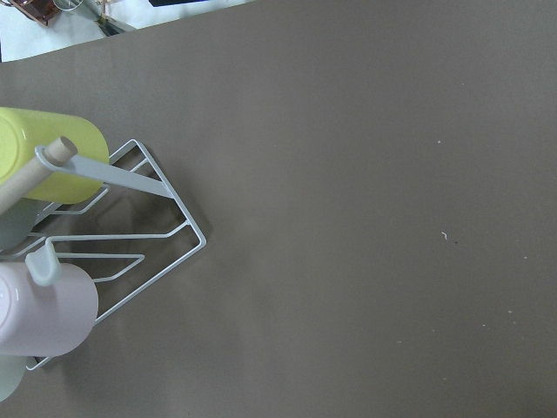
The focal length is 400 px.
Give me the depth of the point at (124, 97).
around 0.427 meters
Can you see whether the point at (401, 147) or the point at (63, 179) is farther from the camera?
the point at (401, 147)
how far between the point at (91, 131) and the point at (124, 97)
around 0.114 meters
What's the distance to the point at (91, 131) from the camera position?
around 0.328 meters
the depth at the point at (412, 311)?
around 0.365 meters
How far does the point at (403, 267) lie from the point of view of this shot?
around 0.369 meters
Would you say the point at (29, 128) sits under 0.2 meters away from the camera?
no
